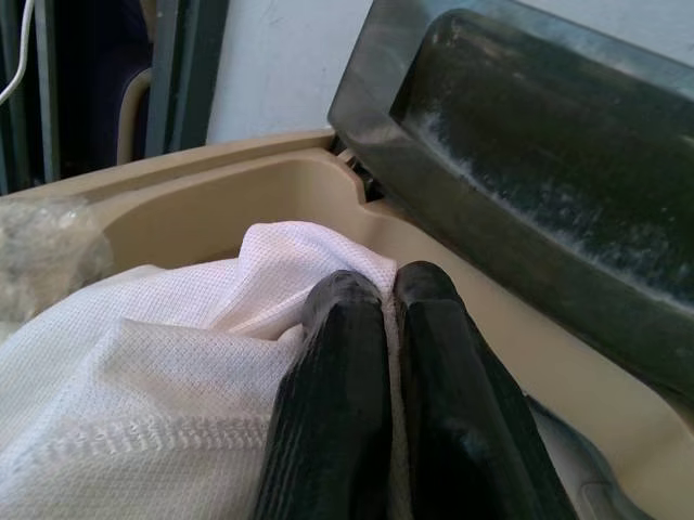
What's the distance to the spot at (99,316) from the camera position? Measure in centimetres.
The camera is 10.1 centimetres from the spot at (99,316).
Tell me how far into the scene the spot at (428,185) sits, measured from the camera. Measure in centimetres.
Close to 34.0 centimetres.
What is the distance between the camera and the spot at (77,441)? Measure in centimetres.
6.5 centimetres.
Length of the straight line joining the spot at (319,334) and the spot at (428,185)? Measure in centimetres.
That's roughly 28.7 centimetres.
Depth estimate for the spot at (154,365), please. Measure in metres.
It's 0.077 metres away.
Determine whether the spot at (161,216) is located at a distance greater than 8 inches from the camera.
yes
